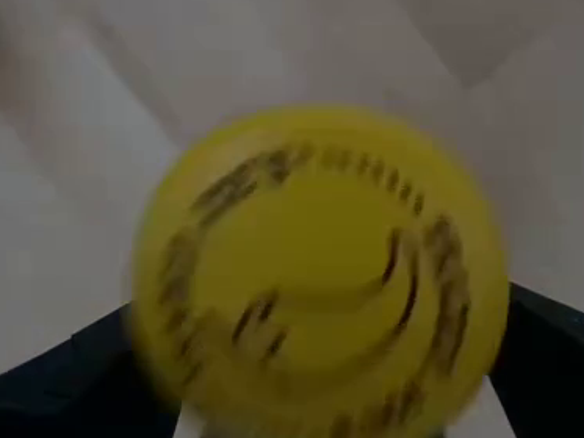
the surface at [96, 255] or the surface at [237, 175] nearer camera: surface at [237, 175]
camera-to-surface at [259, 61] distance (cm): 16.4
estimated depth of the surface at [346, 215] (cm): 6.0
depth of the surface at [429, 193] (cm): 6.1
